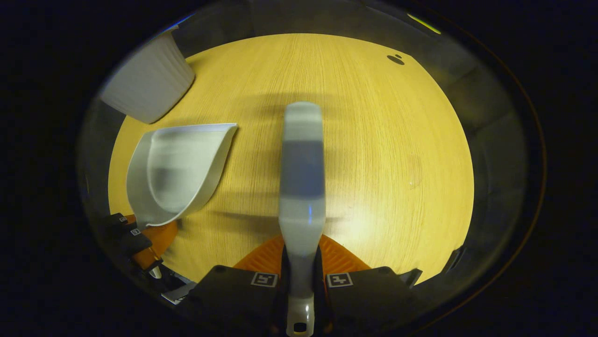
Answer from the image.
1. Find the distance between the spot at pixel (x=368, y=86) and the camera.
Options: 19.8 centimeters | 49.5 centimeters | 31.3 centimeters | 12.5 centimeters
19.8 centimeters
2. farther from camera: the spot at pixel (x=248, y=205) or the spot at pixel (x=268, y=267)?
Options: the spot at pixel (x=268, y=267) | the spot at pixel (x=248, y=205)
the spot at pixel (x=248, y=205)
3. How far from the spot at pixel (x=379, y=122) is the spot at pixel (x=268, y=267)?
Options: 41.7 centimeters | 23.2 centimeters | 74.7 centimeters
23.2 centimeters
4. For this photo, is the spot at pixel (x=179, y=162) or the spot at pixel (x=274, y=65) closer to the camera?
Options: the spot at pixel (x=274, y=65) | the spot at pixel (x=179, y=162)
the spot at pixel (x=179, y=162)
